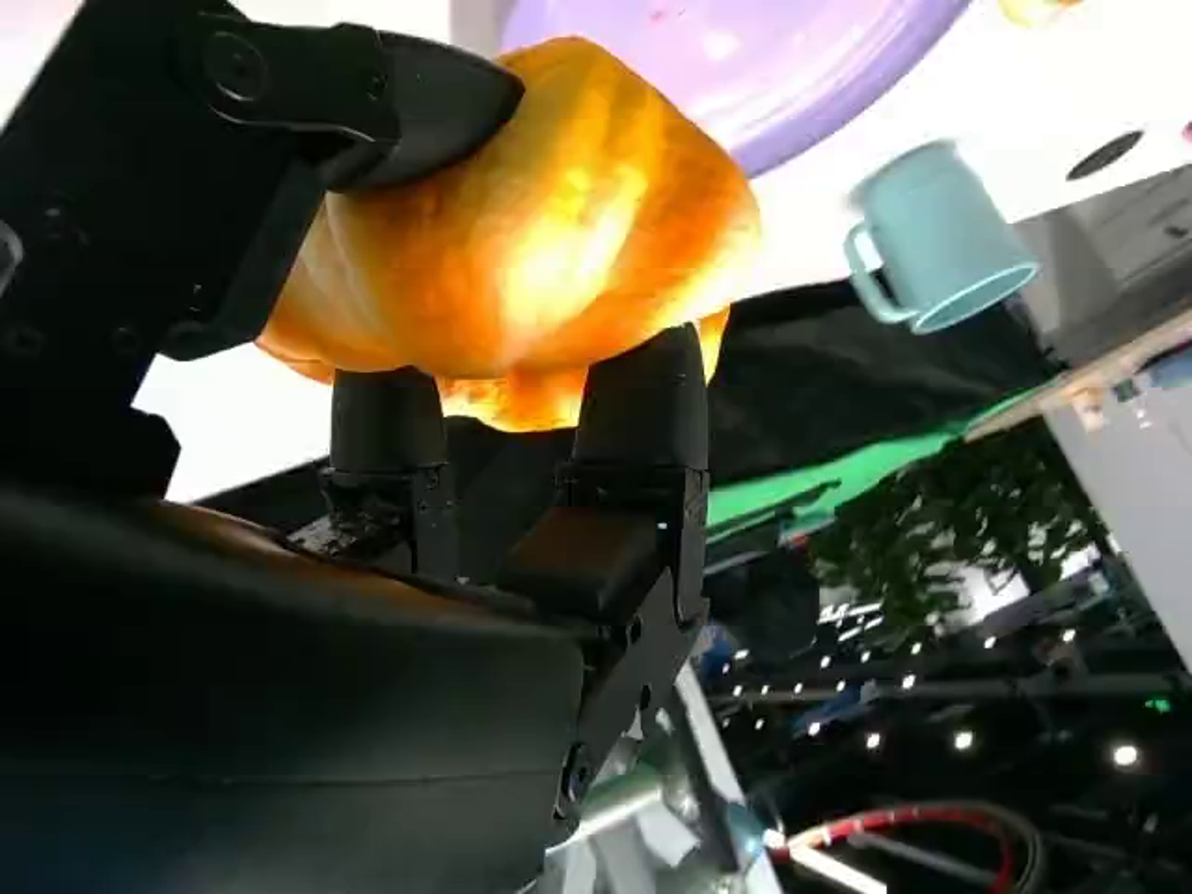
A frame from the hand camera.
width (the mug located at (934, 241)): 9.1 centimeters
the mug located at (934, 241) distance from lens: 42.7 centimeters
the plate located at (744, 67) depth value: 29.4 centimeters
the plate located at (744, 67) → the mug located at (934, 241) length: 19.4 centimeters
